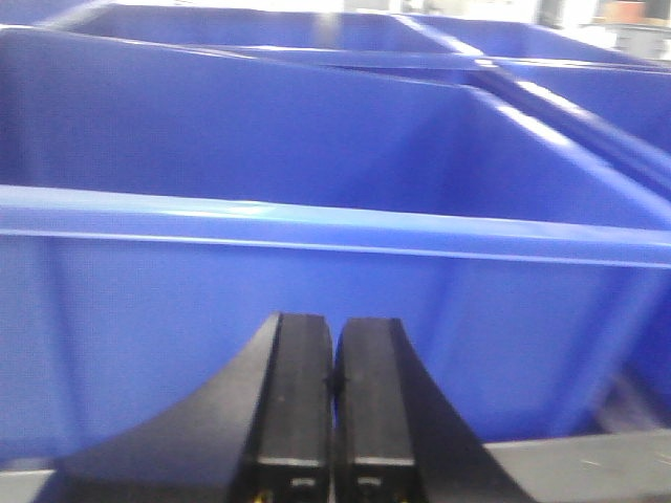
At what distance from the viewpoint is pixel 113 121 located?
519 mm

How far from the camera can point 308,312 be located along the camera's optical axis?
0.889ft

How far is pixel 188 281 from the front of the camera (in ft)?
0.825

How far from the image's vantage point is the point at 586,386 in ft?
1.087

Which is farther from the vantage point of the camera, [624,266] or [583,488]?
[583,488]

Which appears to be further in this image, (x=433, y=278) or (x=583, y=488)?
(x=583, y=488)

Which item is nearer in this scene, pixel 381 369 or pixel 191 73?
pixel 381 369

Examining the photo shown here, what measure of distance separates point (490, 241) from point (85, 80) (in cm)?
42.3

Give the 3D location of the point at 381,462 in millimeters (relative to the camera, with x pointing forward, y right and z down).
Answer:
(73, 8, 33)

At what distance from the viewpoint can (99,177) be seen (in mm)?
538

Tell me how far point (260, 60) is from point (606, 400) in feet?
1.361

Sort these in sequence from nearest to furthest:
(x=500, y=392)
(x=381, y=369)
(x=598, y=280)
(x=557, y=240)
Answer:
(x=381, y=369) → (x=557, y=240) → (x=598, y=280) → (x=500, y=392)

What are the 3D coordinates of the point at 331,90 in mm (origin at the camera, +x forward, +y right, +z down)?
(535, 9, -143)

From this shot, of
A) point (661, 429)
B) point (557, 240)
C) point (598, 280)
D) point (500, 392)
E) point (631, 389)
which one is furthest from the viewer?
point (631, 389)

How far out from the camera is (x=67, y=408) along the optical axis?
280mm

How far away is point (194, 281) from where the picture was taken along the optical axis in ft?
0.827

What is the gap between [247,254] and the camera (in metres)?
0.246

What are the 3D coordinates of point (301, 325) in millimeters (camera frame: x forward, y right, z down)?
(114, -5, 21)

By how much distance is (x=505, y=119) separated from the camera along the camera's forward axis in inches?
18.47

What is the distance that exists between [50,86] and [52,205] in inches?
13.42

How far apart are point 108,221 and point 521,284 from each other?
21.1cm

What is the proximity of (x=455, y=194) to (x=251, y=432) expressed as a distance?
0.512 meters

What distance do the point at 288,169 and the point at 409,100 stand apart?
14.9 cm
